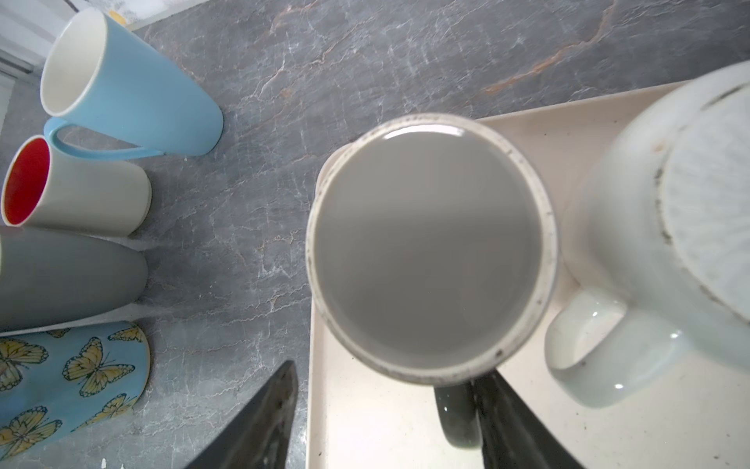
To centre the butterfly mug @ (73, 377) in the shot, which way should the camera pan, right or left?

left

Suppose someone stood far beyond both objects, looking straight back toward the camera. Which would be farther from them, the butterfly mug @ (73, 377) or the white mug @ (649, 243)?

the white mug

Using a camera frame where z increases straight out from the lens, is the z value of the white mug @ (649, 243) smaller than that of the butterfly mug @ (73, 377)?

yes

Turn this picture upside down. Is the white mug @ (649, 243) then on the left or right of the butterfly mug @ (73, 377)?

left

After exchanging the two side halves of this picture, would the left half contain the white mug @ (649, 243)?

yes

